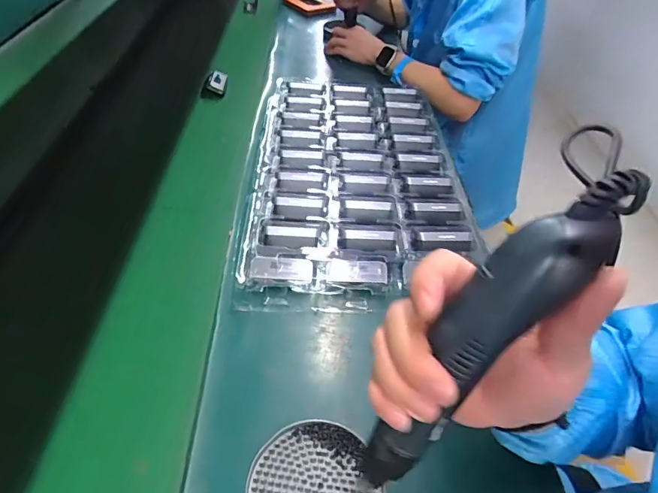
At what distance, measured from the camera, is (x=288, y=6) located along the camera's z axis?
133.7 centimetres

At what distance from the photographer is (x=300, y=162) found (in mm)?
661

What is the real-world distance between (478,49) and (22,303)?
32.59 inches

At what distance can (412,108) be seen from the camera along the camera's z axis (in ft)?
2.65

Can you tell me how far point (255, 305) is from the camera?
522mm

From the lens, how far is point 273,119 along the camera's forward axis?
78.5cm

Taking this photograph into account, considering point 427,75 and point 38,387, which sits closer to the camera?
point 38,387

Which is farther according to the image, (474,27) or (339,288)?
(474,27)

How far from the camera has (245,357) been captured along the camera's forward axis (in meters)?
0.48

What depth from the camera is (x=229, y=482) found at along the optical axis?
1.245ft

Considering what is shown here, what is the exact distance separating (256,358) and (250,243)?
0.491ft

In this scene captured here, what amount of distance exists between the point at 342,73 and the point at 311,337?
75.3 centimetres

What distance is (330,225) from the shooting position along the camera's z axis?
57.9 centimetres

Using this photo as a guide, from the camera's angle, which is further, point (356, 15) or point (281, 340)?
point (356, 15)

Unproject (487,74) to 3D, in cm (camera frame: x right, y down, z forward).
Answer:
(29.8, -32.2, 82.1)

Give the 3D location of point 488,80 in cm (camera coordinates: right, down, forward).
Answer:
(30.3, -31.4, 83.0)

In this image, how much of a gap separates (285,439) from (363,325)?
0.16 metres

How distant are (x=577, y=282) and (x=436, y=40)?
92.5 centimetres

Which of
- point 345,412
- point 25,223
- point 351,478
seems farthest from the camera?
point 25,223

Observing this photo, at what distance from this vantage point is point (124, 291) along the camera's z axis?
61.8cm

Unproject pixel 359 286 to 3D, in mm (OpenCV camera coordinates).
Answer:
(37, 49, 531)

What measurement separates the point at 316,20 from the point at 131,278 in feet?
3.27

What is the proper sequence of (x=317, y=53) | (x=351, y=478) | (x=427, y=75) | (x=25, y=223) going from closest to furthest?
1. (x=351, y=478)
2. (x=25, y=223)
3. (x=427, y=75)
4. (x=317, y=53)
